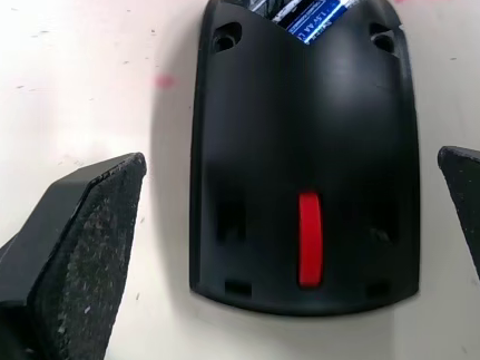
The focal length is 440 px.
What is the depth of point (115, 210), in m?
0.082
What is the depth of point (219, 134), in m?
0.108
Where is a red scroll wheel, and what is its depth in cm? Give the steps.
Position in the image: (309, 239)
Edges: (310, 192), (310, 286)
Apparent size = 286 − 192 = 94 px
Real size ≈ 2.1 cm
Distance = focal length × real size / apparent size = 440 × 2.1 / 94 = 9.8 cm
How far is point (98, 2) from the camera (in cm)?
14.7
